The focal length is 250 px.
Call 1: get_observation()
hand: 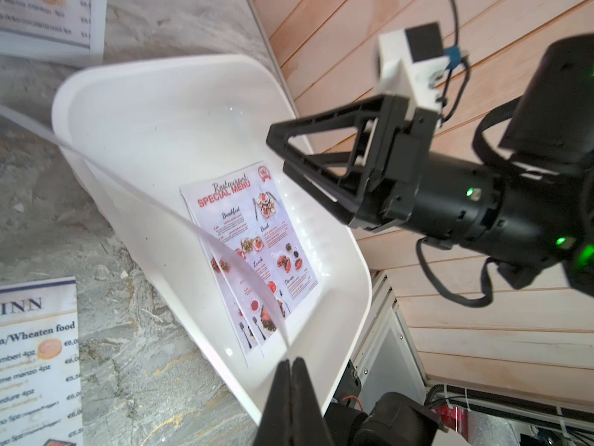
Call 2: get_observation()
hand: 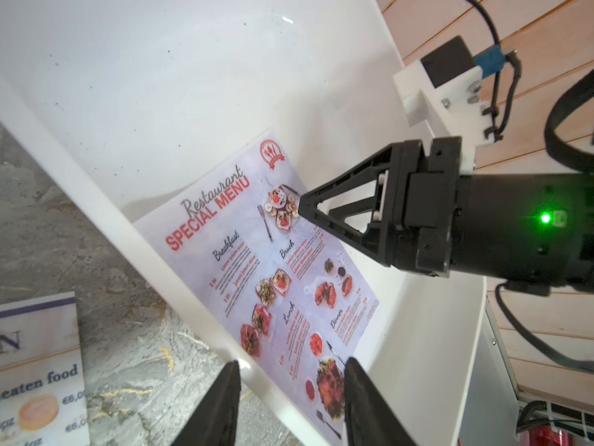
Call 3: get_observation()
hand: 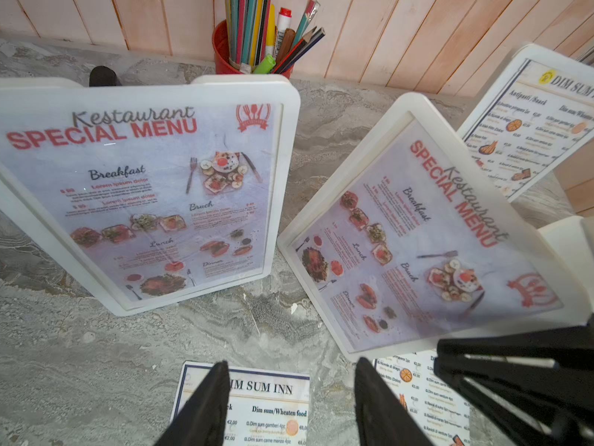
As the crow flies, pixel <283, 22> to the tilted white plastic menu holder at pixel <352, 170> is 0.194 m.
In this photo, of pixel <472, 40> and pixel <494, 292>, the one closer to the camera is pixel <494, 292>.
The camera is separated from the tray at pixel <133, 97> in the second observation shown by 0.146 m.
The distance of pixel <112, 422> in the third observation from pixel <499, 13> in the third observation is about 0.763 m.
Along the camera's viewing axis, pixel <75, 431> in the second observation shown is 0.116 m out.
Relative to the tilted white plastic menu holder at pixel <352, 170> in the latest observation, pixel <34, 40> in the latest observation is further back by 0.147 m.
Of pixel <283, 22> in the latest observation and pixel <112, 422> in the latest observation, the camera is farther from pixel <283, 22> in the latest observation.
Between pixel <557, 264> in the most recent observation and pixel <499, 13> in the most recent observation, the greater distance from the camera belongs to pixel <499, 13> in the most recent observation.
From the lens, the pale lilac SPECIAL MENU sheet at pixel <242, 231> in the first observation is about 0.313 m away.
